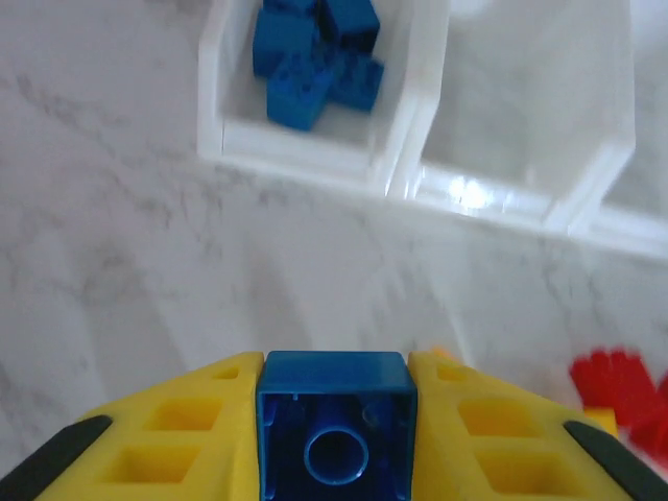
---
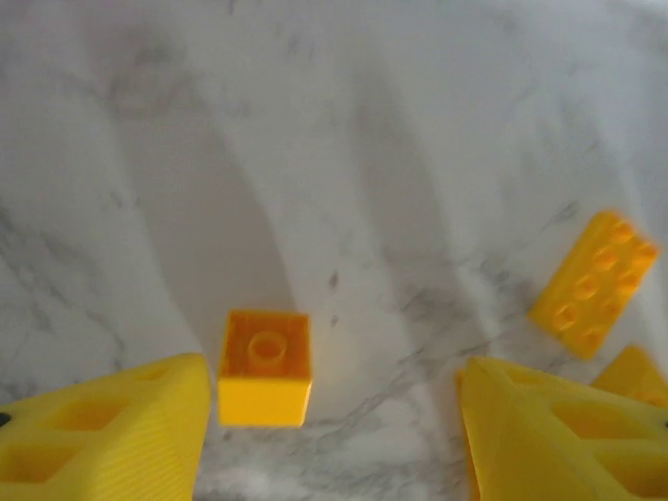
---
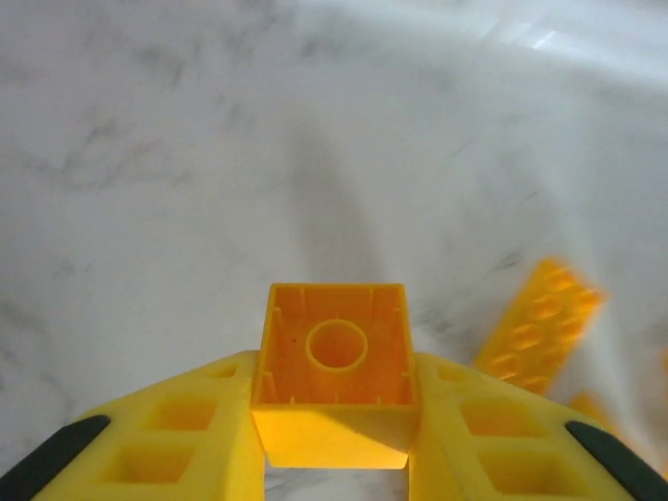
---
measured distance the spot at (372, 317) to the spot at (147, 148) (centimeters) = 14.0
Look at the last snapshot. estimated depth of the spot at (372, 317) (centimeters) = 9.9
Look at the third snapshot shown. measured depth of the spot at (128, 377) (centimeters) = 17.0
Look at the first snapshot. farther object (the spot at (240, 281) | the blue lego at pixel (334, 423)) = spot at (240, 281)
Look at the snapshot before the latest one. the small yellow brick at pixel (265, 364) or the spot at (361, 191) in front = small yellow brick at pixel (265, 364)
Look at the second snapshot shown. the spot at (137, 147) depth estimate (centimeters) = 16.4
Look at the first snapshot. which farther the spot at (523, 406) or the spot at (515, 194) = spot at (515, 194)
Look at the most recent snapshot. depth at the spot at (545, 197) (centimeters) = 20.2
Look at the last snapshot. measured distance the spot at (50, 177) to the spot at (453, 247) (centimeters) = 18.4
